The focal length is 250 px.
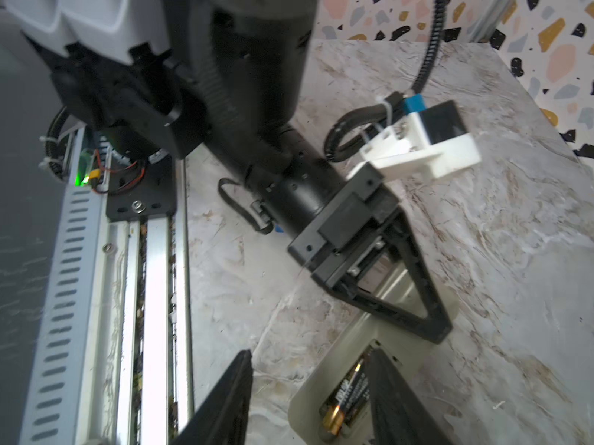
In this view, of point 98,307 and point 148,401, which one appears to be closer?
point 148,401

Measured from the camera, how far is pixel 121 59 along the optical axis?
0.488 feet

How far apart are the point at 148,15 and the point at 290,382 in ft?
0.95

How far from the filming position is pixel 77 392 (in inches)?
9.21

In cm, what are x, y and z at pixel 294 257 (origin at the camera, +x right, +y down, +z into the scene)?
(-0.1, 1.7, 13.3)

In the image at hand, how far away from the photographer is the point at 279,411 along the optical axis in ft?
0.80

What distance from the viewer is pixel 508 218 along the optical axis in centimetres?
37.3

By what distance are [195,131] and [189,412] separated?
0.23 metres

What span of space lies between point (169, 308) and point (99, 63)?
0.21 metres

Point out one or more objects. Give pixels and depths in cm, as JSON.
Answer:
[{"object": "remote control", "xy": [309, 397], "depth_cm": 16.2}, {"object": "marble table", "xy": [538, 250], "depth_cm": 35.5}, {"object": "speckled wall", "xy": [577, 58], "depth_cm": 46.5}]

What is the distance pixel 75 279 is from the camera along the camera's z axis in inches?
10.67

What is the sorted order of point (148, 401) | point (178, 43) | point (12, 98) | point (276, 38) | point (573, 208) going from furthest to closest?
point (573, 208) > point (12, 98) > point (148, 401) > point (178, 43) > point (276, 38)

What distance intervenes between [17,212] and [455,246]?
534 mm

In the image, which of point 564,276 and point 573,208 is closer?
point 564,276

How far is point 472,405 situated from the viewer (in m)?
0.26

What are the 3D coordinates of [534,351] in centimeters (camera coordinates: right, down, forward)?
(29.1, 14.8, 29.2)

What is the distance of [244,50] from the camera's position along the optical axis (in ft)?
0.35

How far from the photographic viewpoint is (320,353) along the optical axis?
267 millimetres
